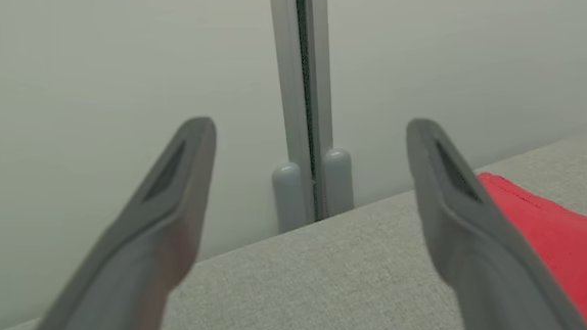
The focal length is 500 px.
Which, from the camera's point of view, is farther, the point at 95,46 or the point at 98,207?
the point at 98,207

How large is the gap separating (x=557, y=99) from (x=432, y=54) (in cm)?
26.6

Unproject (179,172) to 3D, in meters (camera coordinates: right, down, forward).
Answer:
(-0.019, 0.001, 0.088)

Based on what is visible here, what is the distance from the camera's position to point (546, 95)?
74.4 cm

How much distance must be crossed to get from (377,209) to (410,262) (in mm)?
66

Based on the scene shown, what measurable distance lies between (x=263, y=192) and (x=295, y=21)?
22.6 cm

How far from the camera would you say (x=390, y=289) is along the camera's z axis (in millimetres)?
314

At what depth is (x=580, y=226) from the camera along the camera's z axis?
1.056 ft

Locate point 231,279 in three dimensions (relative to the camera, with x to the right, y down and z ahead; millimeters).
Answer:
(-40, 75, 343)

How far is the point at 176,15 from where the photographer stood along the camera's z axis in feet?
1.67

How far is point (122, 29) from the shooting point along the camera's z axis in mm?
500

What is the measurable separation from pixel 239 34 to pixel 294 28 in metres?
0.07

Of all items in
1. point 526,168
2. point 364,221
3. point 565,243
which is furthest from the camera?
point 526,168

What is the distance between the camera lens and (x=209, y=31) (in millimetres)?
530

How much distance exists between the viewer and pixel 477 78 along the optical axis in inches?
26.88

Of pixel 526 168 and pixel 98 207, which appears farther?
pixel 98 207

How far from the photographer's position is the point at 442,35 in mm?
628

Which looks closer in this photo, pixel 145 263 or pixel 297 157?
pixel 145 263

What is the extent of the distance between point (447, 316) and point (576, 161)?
8.64 inches

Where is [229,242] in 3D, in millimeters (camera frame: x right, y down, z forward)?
(-83, 101, 683)

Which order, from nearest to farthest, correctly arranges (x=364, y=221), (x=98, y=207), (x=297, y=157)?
(x=364, y=221) < (x=98, y=207) < (x=297, y=157)

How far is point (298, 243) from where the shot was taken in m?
0.37

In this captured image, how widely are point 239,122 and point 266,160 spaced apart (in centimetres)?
6.8
